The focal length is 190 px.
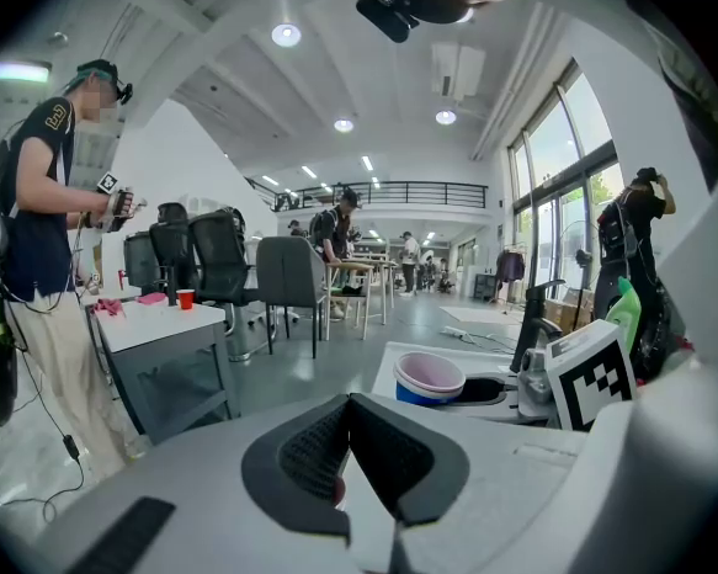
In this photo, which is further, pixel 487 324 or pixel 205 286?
pixel 487 324

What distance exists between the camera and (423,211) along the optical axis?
5220 mm

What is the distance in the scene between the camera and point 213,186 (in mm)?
2670

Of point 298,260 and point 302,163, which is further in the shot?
point 302,163

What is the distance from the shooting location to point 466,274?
522.1 cm

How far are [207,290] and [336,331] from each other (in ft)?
3.937

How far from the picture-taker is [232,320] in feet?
4.964

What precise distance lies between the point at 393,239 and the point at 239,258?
5303 mm

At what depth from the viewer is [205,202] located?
252.4 centimetres

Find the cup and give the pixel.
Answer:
[429, 381]

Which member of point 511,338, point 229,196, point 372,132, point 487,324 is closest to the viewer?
point 511,338

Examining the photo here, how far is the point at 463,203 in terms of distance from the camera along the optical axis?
197.64 inches

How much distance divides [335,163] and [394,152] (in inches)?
77.36

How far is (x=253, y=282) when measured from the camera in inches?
65.49

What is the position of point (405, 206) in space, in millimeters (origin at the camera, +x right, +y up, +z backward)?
(1393, 2404, -5262)

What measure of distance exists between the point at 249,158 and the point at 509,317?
9030 mm

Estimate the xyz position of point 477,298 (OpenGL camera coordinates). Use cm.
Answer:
(341.1, -30.3, -488.2)

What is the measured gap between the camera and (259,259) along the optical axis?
1025 millimetres
